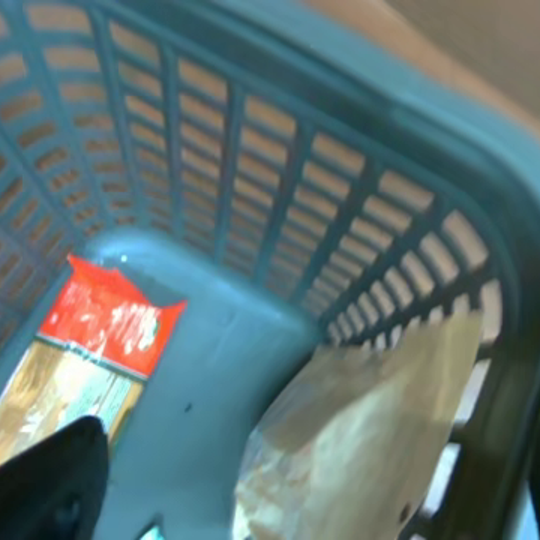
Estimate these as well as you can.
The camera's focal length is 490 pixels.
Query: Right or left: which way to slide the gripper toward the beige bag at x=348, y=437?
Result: Right.
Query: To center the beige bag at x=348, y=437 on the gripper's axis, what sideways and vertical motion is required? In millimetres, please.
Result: 17 millimetres right; 98 millimetres down.
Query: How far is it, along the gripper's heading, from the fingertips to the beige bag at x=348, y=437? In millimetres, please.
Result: 100 millimetres.
